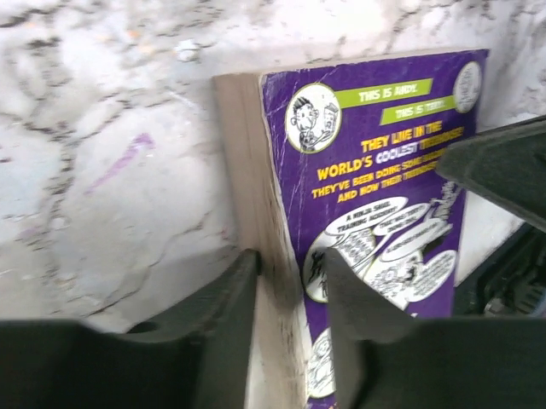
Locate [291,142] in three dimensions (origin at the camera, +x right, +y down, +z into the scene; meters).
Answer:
(0.006, -0.020, 0.120)

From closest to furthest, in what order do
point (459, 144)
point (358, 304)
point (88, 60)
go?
point (358, 304), point (88, 60), point (459, 144)

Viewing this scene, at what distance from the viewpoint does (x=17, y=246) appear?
0.381ft

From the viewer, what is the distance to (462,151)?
5.52 inches

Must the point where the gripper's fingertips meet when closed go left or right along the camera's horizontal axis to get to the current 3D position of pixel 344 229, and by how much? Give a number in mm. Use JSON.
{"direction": "right", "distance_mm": 21}

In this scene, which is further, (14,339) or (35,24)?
(35,24)

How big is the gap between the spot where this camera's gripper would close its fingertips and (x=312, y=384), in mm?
65

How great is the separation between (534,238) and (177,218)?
314 mm

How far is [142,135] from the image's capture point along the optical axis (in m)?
0.124

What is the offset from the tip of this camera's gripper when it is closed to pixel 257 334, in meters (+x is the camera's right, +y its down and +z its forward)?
(-0.015, 0.040, 0.025)

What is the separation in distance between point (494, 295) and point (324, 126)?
0.862ft

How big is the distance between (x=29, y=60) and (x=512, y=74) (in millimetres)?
254

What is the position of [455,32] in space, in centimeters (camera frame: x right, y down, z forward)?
(9.5, -9.0, 18.4)

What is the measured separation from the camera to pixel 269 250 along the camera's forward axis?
0.452ft

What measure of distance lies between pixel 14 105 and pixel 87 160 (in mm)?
22

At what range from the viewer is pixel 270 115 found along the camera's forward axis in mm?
113

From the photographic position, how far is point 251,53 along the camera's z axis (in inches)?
5.25

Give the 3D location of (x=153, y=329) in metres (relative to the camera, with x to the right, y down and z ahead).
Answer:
(-0.023, 0.024, 0.073)

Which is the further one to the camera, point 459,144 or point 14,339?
point 459,144

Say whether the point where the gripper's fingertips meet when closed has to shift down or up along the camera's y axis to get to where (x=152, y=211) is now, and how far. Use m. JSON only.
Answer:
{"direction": "up", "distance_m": 0.018}

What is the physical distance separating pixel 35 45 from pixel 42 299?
7.6 centimetres

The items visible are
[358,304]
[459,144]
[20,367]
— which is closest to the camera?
[20,367]

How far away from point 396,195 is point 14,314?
0.144 metres

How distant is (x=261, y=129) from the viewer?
0.379 ft

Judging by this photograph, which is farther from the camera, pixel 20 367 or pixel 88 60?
pixel 88 60

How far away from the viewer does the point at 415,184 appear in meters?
0.162

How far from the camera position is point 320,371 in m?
0.167
